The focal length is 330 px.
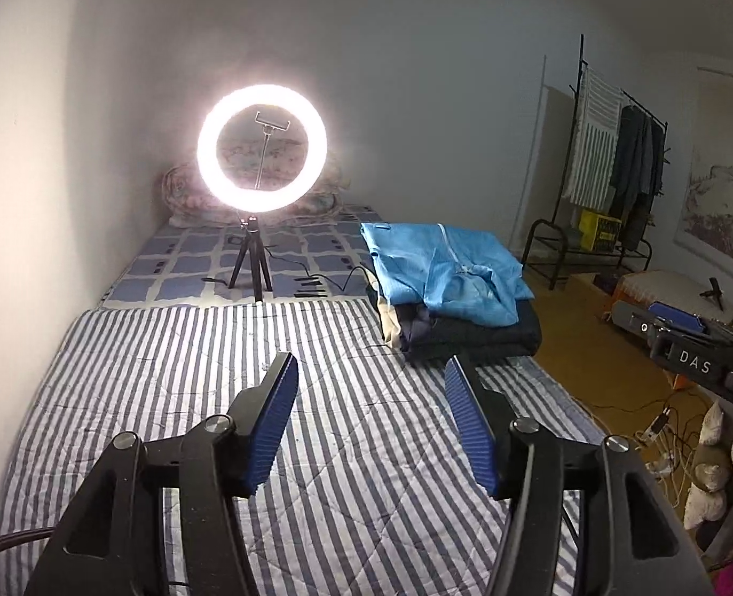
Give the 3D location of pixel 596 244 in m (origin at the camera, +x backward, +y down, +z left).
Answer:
(-1.910, -0.361, -1.638)

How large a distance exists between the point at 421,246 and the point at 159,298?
0.60 m

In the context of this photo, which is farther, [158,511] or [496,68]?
[496,68]

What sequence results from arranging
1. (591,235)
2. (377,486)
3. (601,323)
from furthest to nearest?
(591,235) > (601,323) > (377,486)

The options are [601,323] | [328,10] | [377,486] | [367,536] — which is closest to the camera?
[367,536]

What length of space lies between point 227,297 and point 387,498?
1.831 ft

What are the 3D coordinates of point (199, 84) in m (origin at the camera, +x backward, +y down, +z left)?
(-1.190, -1.012, 0.811)

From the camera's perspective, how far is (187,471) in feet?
0.19

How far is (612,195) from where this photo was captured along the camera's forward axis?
199.5cm

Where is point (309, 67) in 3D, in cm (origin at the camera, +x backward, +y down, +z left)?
(-133.0, -113.7, 28.5)

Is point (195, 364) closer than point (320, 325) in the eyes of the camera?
Yes

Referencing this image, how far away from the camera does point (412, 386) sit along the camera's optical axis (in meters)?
0.54

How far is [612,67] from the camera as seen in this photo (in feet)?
5.30

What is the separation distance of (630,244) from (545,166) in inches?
37.72

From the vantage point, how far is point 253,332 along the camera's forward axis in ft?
1.99

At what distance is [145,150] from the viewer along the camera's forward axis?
2.734 feet

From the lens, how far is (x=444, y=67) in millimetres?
1504

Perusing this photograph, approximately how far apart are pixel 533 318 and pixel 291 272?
2.040 ft

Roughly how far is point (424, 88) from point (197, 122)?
1.21 metres

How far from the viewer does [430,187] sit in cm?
187.1

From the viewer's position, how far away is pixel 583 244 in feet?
6.46

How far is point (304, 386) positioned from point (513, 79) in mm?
2176

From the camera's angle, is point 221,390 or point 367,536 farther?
point 221,390
